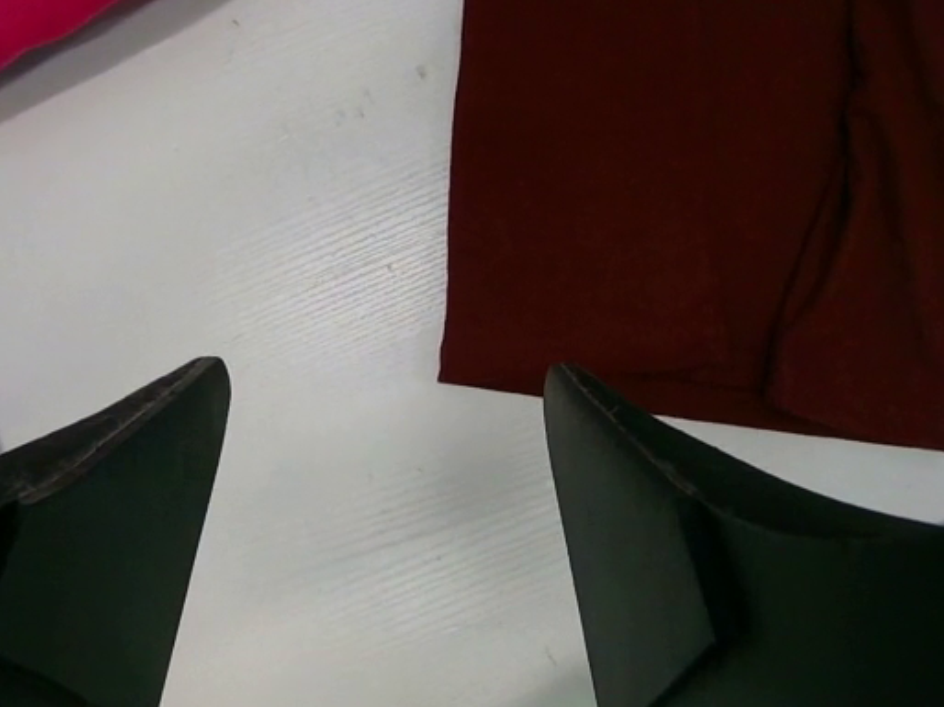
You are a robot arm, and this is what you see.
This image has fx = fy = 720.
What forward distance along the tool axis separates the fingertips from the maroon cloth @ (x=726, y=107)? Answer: 21.2 cm.
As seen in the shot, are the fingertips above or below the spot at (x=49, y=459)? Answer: Above.
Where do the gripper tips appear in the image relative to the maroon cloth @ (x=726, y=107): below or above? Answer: Below.
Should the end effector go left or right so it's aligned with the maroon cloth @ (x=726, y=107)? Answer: Right.
